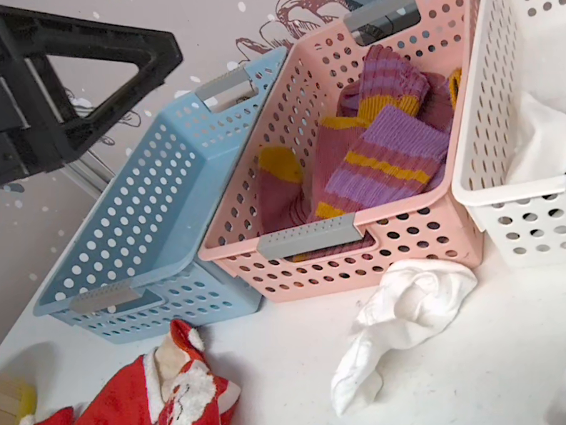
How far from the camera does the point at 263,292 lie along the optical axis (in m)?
0.416

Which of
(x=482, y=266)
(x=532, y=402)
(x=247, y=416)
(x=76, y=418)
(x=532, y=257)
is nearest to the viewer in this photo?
(x=532, y=402)

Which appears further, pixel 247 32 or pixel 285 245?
pixel 247 32

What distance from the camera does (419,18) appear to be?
489 mm

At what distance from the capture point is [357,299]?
37.5 cm

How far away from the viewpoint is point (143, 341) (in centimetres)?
52.4

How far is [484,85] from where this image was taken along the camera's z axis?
1.086 ft

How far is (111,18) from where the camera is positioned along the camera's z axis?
72.9 centimetres

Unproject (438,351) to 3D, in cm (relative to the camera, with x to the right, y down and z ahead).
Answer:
(10.2, 8.6, 29.9)

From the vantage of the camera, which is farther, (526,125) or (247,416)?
(247,416)

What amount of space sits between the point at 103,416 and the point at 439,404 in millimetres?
312

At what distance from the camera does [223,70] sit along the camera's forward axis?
0.722 metres

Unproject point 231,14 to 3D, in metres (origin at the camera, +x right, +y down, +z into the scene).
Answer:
(-0.056, -0.232, 0.661)

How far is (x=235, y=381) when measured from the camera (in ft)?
1.330

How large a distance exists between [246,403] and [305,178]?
0.220m

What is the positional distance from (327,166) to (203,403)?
0.197m

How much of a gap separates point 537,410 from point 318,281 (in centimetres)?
18.8

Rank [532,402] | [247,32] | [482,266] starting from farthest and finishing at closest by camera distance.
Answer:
[247,32]
[482,266]
[532,402]

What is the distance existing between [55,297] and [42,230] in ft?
1.275

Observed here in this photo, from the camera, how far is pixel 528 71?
41.1cm

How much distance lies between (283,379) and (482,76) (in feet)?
0.849

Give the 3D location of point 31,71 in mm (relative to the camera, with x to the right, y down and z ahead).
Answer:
(-106, -57, 251)
